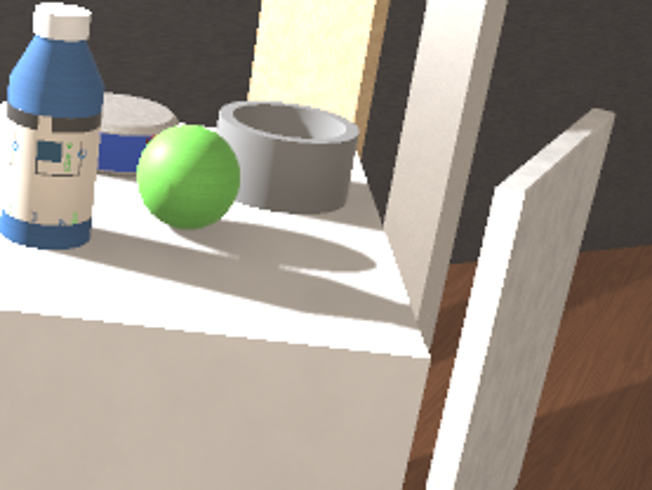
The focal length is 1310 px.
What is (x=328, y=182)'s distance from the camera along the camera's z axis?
85.5cm

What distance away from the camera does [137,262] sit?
73.4 cm

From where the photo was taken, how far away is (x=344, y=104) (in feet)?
7.102

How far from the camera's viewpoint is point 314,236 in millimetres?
819

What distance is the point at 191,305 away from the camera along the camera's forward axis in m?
0.692

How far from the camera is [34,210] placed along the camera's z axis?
2.366 ft
